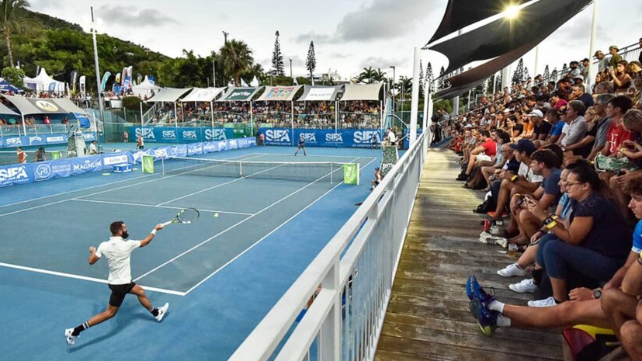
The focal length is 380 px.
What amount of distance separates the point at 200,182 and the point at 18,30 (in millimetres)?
53556

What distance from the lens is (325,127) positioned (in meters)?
39.4

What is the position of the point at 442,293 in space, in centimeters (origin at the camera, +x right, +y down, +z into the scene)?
(132, 123, 411)

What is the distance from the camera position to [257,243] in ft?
36.9

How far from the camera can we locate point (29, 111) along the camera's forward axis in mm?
39629

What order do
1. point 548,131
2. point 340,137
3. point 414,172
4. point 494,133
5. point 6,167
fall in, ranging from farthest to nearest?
point 340,137 > point 6,167 > point 494,133 > point 548,131 > point 414,172

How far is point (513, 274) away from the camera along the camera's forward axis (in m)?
4.44

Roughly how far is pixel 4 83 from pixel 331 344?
61540 millimetres

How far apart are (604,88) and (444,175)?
213 inches

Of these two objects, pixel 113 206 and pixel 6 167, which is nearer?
pixel 113 206

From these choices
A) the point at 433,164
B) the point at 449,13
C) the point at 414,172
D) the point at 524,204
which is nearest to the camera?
the point at 524,204

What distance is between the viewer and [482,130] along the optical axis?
43.1 ft

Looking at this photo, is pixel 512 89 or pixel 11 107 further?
pixel 11 107

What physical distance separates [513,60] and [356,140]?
20059mm

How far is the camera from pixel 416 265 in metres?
4.84

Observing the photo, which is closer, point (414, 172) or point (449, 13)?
point (449, 13)

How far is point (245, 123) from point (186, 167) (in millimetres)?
18077

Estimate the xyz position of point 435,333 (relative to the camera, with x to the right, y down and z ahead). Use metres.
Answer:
(1.04, 1.39, 3.45)

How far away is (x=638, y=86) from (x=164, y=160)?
26.5 meters

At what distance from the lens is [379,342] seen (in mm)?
3367

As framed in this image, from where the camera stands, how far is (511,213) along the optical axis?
5.65 meters

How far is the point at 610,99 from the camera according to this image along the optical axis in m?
5.41

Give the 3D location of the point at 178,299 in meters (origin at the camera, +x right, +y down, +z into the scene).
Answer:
(-2.90, 2.43, 7.97)
